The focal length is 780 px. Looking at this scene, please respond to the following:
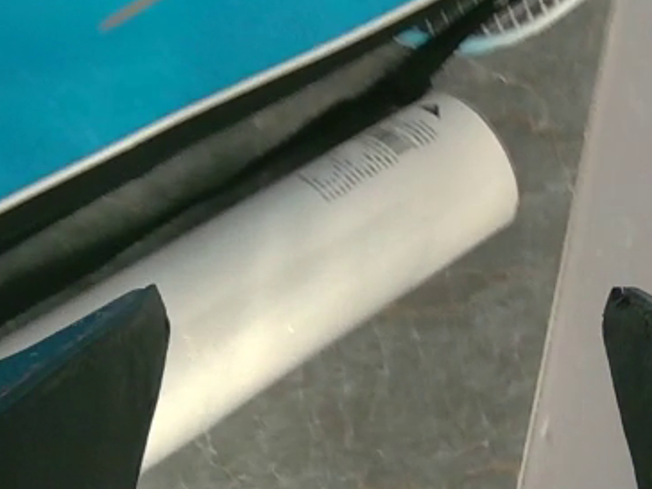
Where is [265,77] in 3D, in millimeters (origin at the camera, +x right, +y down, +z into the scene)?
(-22, -63, 293)

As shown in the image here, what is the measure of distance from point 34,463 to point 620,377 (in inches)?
3.84

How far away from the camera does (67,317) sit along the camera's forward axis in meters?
0.279

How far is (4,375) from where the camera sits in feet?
0.339

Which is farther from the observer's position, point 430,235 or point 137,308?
point 430,235

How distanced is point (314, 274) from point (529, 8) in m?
0.185

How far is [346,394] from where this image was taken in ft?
1.190

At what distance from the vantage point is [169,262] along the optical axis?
28.1 cm

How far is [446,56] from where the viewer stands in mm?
353

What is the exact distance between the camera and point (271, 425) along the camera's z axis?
1.144 feet

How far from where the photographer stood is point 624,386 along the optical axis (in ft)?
0.448

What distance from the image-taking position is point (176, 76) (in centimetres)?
27.9

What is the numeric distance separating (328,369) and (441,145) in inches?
4.73

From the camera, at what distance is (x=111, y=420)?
0.124 metres

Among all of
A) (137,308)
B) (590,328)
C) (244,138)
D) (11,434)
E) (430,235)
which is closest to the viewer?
(11,434)

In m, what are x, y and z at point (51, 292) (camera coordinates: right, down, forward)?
(-0.103, 0.018, 0.302)

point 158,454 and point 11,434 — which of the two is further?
point 158,454

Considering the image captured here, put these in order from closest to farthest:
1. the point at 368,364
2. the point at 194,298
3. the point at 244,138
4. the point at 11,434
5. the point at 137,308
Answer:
the point at 11,434 → the point at 137,308 → the point at 194,298 → the point at 244,138 → the point at 368,364

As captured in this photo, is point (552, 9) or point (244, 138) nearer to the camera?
point (244, 138)

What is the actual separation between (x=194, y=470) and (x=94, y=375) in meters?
0.233

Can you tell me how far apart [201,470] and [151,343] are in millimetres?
210

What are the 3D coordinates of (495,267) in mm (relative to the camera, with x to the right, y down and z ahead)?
(87, 12, 389)

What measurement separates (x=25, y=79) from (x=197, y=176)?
0.262ft
